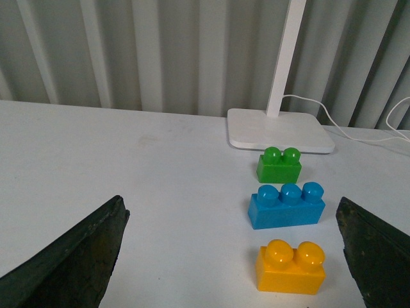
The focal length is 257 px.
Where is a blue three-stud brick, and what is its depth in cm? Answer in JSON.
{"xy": [286, 204], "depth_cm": 33.0}
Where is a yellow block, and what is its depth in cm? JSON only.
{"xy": [291, 267], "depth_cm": 25.4}
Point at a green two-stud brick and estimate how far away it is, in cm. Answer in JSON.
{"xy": [280, 165], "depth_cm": 40.5}
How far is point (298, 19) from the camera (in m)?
0.480
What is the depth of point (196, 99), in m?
0.681
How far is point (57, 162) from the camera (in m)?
0.454
